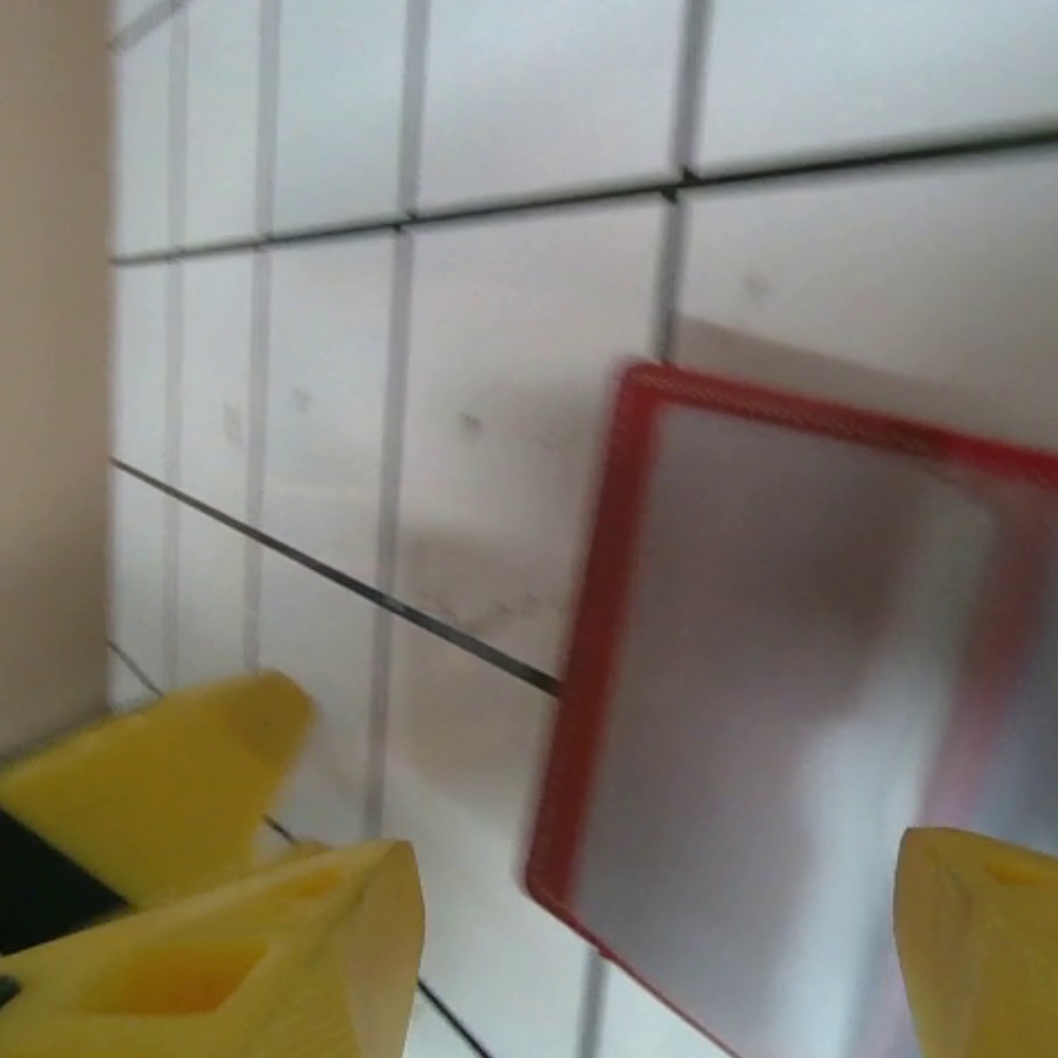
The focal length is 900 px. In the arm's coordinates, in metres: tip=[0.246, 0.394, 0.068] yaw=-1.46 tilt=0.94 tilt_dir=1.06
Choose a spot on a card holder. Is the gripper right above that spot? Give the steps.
Card holder: pixel (817, 749)
Where the gripper would land: (926, 793)
Error right in the picture ~ -0.020 m
Error up in the picture ~ 0.004 m
Picture right, in the arm's axes = (cos(yaw), sin(yaw)) = (cos(-1.46), sin(-1.46)) = (0.111, -0.994)
Picture up, in the arm's axes = (-sin(yaw), cos(yaw)) = (0.994, 0.111)
Move = error right * picture right + error up * picture up = -0.020 * (0.111, -0.994) + 0.004 * (0.994, 0.111) = (0.002, 0.020) m
Goal = tip + move = (0.246, 0.394) + (0.002, 0.020) = (0.248, 0.414) m
Distance to move = sqrt(0.002**2 + 0.020**2) = 0.02010 m
Lined up (within 0.02 m)? 0.02010 >= 0.02, so no
